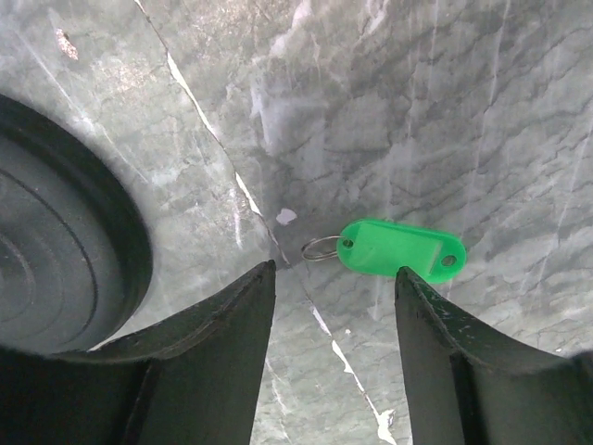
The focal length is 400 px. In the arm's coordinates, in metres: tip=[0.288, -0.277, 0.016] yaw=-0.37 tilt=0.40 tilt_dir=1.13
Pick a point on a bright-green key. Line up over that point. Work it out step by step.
Bright-green key: pixel (380, 246)
Spot straight below the gripper: (334, 263)
Gap right in the image ≈ 0.018 m
Gap up in the image ≈ 0.010 m
Image right, in the arm's axes = (cos(yaw), sin(yaw)) = (cos(-0.37), sin(-0.37)) = (0.932, -0.362)
Image up, in the arm's axes = (-sin(yaw), cos(yaw)) = (0.362, 0.932)
Move = gap right * image right + gap up * image up = 0.018 * (0.932, -0.362) + 0.010 * (0.362, 0.932) = (0.020, 0.003) m
New position = tip + move = (0.288, -0.277) + (0.020, 0.003) = (0.308, -0.274) m
Length of the move = sqrt(0.020^2 + 0.003^2) = 0.02022 m
Already lined up (within 0.02 m)? 0.02022 >= 0.02, so no
